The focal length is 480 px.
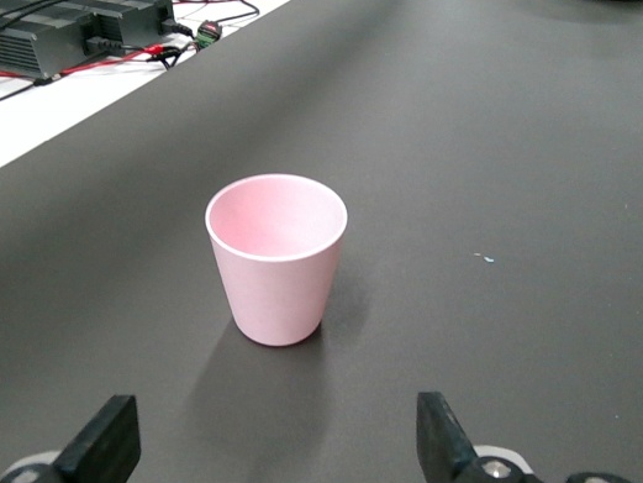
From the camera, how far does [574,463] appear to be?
24.3 cm

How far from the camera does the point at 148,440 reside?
0.24 meters

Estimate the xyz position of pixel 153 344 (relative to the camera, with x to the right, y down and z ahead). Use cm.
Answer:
(-10.2, 6.2, 28.7)

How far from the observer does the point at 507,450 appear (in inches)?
9.69

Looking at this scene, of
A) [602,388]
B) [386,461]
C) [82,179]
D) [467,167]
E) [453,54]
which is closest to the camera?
[386,461]

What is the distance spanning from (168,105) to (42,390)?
0.37 metres

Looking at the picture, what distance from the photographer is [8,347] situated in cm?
27.8

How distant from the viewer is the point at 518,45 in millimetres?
771

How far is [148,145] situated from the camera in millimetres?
470

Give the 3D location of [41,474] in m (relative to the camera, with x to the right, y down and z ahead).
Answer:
(-0.063, 0.052, 0.104)

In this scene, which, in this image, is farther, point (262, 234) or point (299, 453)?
point (262, 234)

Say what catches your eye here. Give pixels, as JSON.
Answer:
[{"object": "cup", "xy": [278, 258]}]

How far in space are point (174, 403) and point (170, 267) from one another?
0.363ft

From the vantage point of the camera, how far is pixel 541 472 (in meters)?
0.24

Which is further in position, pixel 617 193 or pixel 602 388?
pixel 617 193

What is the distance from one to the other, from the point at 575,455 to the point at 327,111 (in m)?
0.41

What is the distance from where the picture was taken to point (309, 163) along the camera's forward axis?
457 millimetres

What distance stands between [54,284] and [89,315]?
42 millimetres
